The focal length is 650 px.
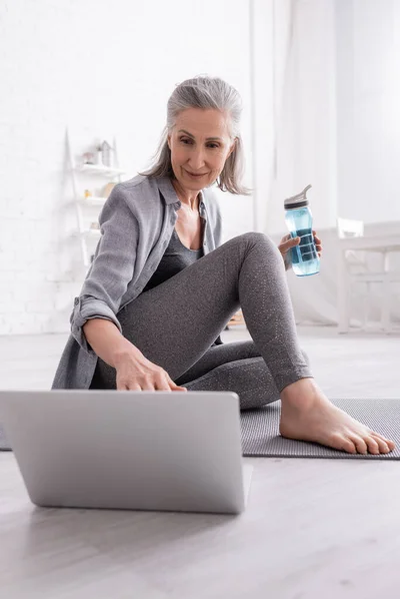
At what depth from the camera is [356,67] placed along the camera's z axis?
502 centimetres

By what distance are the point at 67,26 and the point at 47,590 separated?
4577 mm

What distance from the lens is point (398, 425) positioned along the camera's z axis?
4.16 ft

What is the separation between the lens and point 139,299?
3.97ft

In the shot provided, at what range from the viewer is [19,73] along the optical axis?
432 centimetres

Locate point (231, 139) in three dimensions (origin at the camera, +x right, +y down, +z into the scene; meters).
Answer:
(0.06, -0.31, 1.24)

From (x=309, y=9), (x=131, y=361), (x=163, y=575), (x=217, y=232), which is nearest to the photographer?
(x=163, y=575)

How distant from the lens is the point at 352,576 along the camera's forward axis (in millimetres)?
597

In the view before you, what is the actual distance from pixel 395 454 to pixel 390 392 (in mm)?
724

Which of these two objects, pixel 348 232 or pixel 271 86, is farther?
pixel 271 86

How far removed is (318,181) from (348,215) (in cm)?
42

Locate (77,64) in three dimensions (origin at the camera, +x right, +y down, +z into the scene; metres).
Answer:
(-0.87, -1.67, 4.58)

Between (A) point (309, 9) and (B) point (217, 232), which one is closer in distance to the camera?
(B) point (217, 232)

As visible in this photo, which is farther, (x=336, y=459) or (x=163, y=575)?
(x=336, y=459)

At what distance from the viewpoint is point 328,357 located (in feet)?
8.64

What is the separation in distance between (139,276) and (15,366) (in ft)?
4.43

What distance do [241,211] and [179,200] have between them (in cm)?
449

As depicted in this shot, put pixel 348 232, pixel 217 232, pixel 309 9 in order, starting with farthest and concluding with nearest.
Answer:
pixel 309 9 > pixel 348 232 > pixel 217 232

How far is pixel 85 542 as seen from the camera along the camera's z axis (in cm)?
70

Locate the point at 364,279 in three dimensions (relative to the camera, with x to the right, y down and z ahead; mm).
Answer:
(1074, -134, 4219)

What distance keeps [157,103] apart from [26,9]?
1.18m

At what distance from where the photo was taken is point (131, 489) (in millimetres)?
796

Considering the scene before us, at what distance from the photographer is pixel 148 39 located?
5000mm
